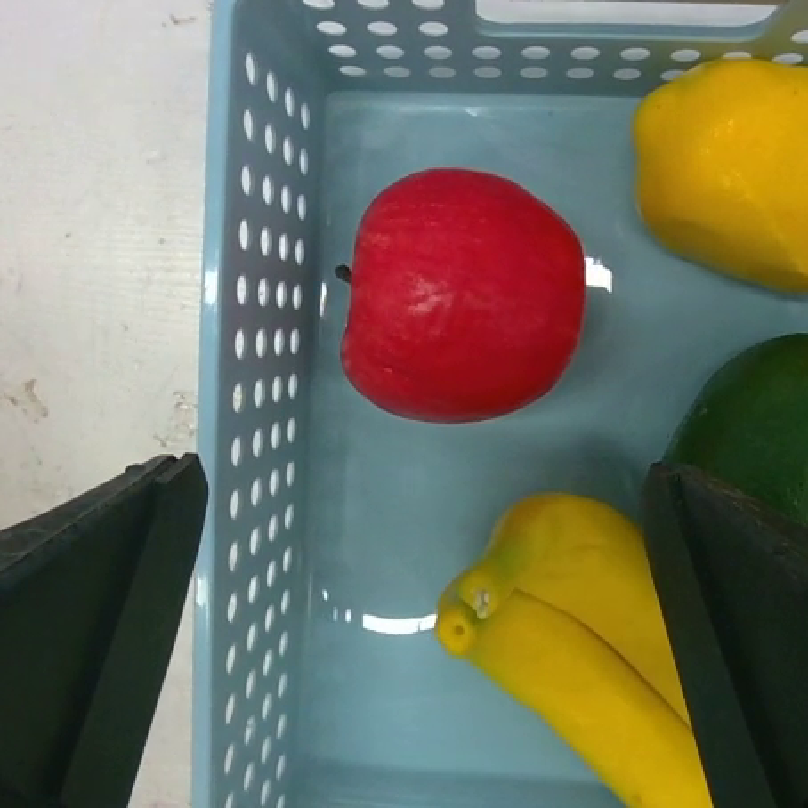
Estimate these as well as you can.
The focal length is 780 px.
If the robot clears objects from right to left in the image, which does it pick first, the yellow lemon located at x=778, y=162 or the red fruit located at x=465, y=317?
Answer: The yellow lemon
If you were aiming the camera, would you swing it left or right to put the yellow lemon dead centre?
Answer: Right
